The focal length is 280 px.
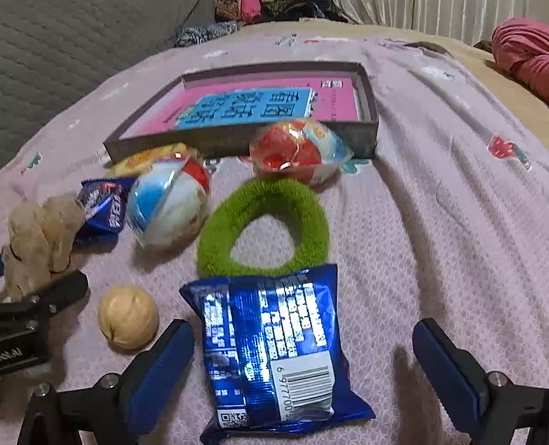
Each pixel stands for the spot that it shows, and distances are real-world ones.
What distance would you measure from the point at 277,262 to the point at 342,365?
6.9 cm

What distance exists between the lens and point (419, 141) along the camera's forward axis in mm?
232

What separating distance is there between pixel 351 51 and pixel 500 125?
1.163ft

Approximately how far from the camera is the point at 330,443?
8.1 cm

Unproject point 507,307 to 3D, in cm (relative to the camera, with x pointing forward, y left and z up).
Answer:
(10.3, -12.4, -4.4)

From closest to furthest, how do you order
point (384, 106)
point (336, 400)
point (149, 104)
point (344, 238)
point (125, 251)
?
point (336, 400)
point (344, 238)
point (125, 251)
point (384, 106)
point (149, 104)

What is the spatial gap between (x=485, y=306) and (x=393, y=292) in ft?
0.18

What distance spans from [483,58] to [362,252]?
113.7 centimetres

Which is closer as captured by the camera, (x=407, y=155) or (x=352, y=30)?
(x=407, y=155)

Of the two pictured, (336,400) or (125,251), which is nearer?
(336,400)

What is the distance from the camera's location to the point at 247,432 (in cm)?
8.8

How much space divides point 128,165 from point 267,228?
16.2cm

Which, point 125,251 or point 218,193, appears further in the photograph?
point 218,193

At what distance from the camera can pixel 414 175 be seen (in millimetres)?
193

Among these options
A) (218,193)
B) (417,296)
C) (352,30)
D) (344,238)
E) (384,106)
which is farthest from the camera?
(352,30)

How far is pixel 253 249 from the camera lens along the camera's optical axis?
0.517ft

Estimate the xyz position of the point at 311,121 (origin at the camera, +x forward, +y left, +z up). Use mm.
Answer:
(184, -25, 71)

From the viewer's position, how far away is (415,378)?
3.74 inches

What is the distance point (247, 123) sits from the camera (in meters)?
0.24

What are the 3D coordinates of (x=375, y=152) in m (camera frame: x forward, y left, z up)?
(0.226, -0.087, 0.063)

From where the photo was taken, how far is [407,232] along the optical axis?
15.5 centimetres

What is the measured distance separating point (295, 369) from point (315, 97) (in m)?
0.33

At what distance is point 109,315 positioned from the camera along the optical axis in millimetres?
111
